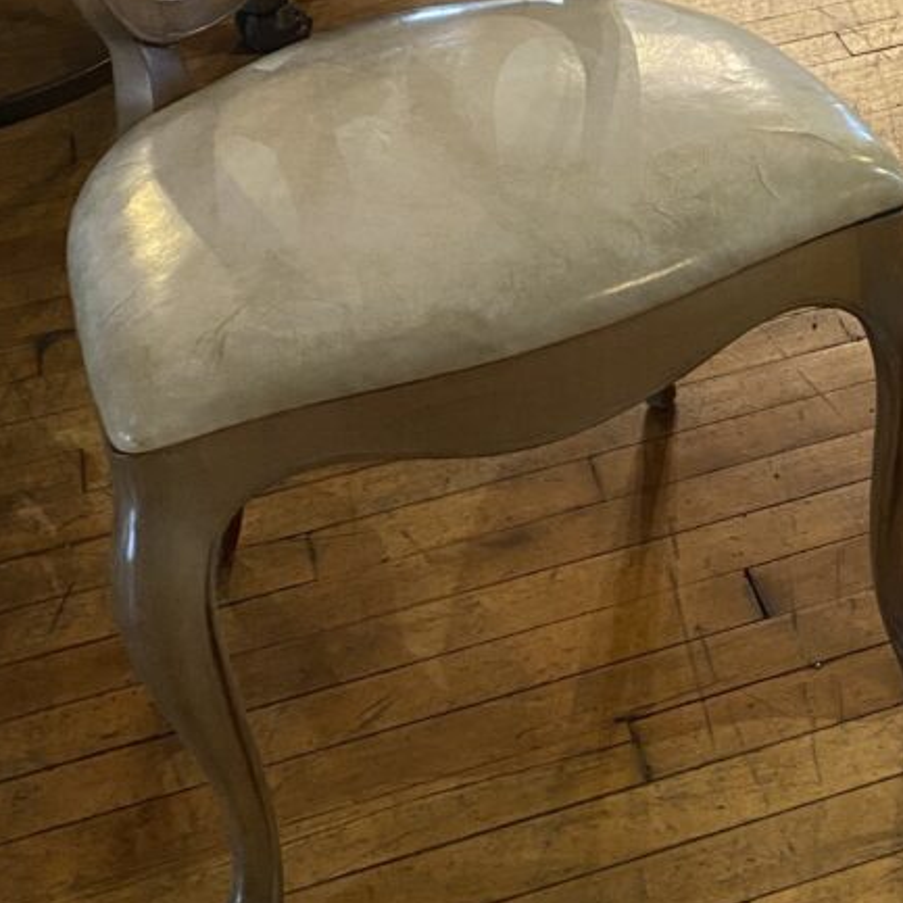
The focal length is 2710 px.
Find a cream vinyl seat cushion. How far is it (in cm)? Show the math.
Pixel: (445, 203)
Endpoints: (76, 297), (839, 103)
Size in pixels = sqrt((839 - 76)^2 + (297 - 103)^2) = 787 px
Physical size ≈ 46.9 cm
Depth = focal length * physical size / size in pixels = 2710 * 46.9 / 787 = 161.5 cm
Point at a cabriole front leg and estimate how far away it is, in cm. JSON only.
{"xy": [199, 676], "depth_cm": 155.8}
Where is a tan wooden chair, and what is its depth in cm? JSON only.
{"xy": [430, 121], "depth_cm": 166.0}
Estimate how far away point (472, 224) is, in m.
1.58
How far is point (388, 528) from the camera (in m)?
1.96
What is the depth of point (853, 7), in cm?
254.6
